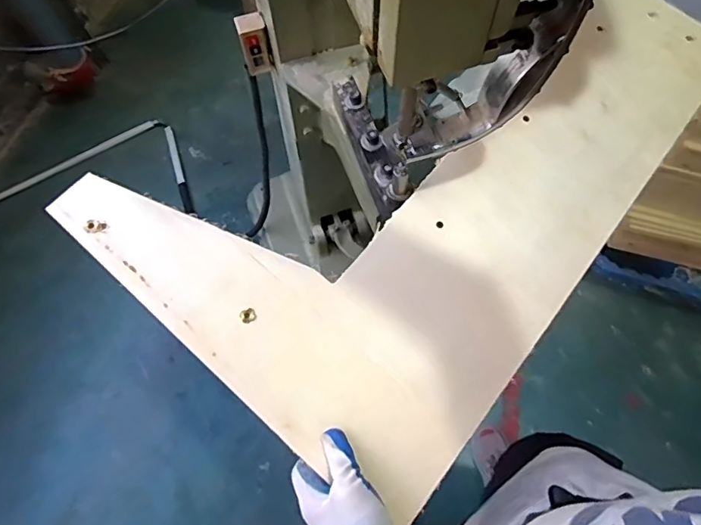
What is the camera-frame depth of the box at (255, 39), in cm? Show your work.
Edge pixels: (247, 13), (263, 73)
Actual size across the line of sight ≈ 11.9 cm
Apparent size = √((263 − 247)² + (73 − 13)²) = 62 px
Focal length ≈ 500 px
Depth = focal length × actual size ÷ apparent size = 500 × 11.9 ÷ 62 = 96.0 cm
